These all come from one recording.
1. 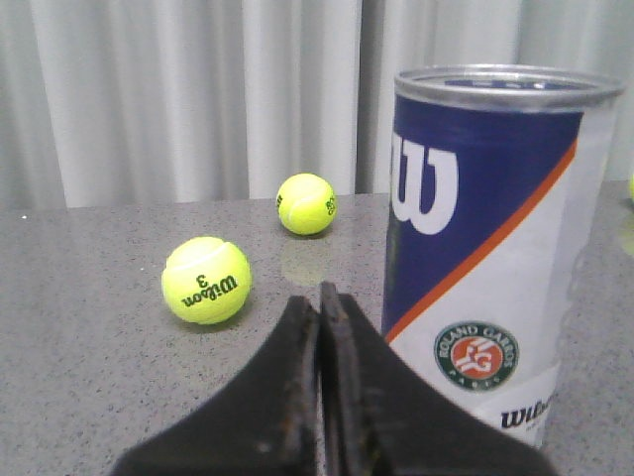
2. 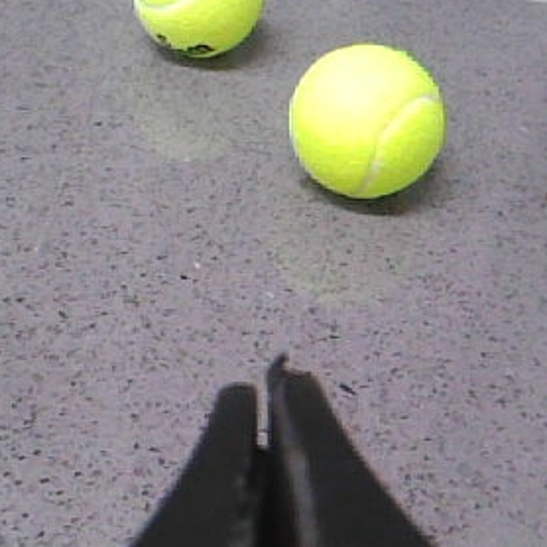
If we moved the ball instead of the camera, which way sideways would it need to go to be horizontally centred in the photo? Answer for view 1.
right
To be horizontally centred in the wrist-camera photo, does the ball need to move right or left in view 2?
left
